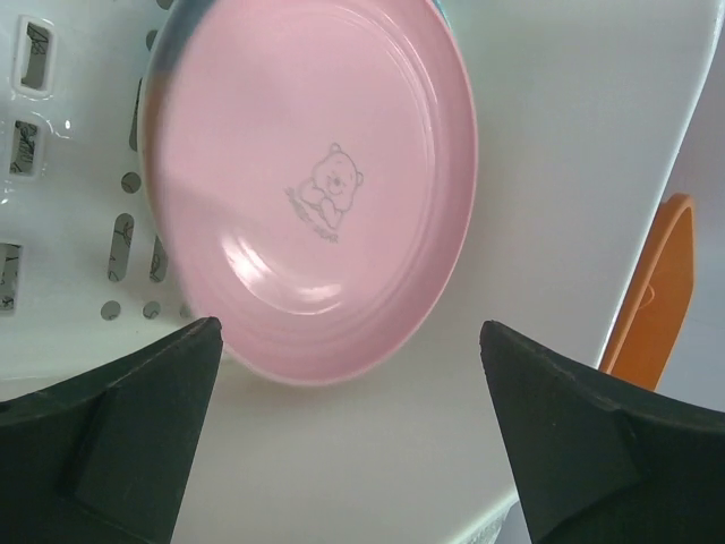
Compute the distance along the gripper's forward axis from the finger tips to the pink plate seen at (307, 193). (Unit: millimeters) Digits only. -> 89
